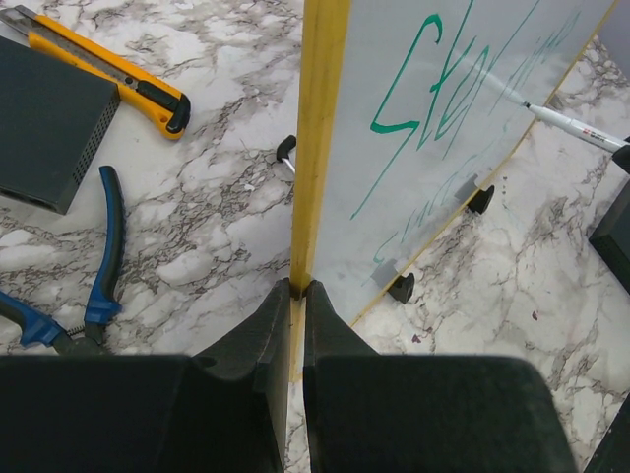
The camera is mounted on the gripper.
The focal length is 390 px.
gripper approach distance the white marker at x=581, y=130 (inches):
5.8
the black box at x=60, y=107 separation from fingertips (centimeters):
23.1
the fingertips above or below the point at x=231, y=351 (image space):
above
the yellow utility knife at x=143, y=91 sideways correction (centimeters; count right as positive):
-12.6
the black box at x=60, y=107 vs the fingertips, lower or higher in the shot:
higher
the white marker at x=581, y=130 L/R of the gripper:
right
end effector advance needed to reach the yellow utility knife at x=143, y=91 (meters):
0.192
